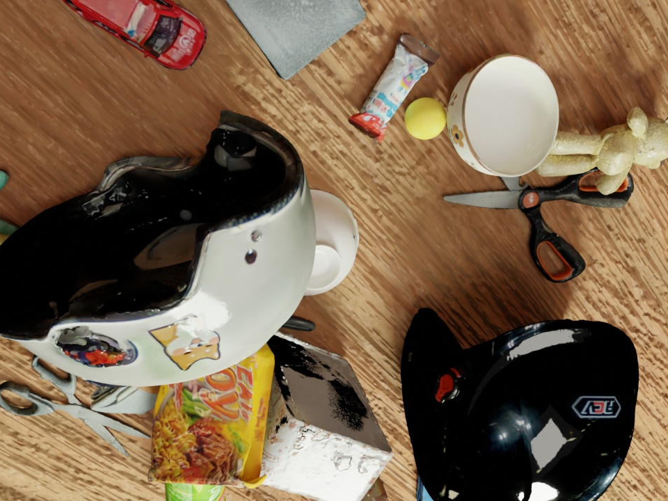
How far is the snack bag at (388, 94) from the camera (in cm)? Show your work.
Endpoints: (422, 41), (360, 131)
True size: about 10.4 cm
Size in pixels = sqrt((422 - 360)^2 + (131 - 41)^2) = 109 px
Focal length: about 640 px
Depth = focal length * true size / size in pixels = 640 * 10.4 / 109 = 61.1 cm
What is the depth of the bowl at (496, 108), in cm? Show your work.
Endpoints: (504, 54), (505, 177)
True size: about 11.9 cm
Size in pixels = sqrt((505 - 504)^2 + (177 - 54)^2) = 123 px
Depth = focal length * true size / size in pixels = 640 * 11.9 / 123 = 61.9 cm
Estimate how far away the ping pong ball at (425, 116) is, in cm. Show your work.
Endpoints: (425, 97), (425, 140)
True size: about 4.2 cm
Size in pixels = 140 - 97 = 43 px
Depth = focal length * true size / size in pixels = 640 * 4.2 / 43 = 62.5 cm
